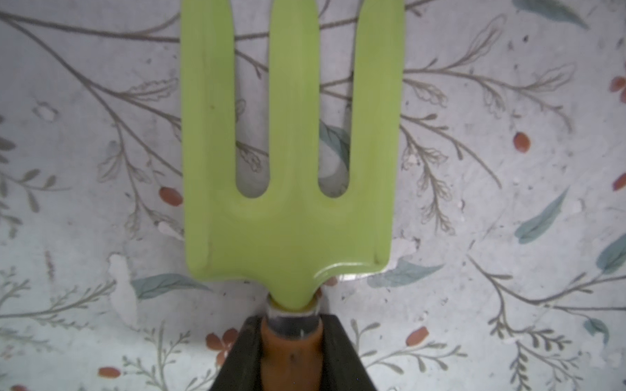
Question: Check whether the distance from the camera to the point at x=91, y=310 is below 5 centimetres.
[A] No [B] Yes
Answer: A

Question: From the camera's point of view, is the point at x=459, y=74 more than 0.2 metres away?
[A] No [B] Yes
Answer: A

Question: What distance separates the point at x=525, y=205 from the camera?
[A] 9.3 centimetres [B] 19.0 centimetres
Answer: A

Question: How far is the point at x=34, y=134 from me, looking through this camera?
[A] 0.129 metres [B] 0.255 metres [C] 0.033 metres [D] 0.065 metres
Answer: D

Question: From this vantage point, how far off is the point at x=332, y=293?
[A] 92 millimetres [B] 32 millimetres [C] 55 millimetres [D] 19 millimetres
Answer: A

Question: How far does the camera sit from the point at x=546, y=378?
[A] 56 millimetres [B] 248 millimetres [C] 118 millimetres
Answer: C

